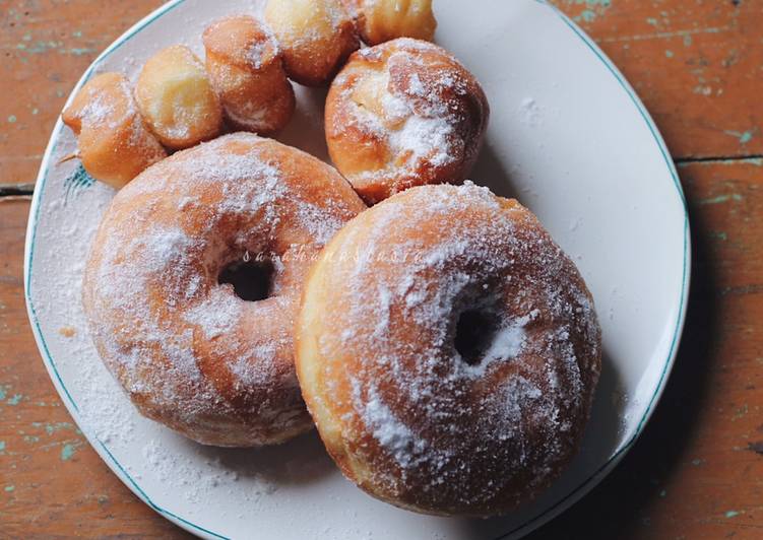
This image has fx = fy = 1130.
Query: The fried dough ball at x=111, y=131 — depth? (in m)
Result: 0.332m
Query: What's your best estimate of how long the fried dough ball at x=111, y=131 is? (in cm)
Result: 3.2cm
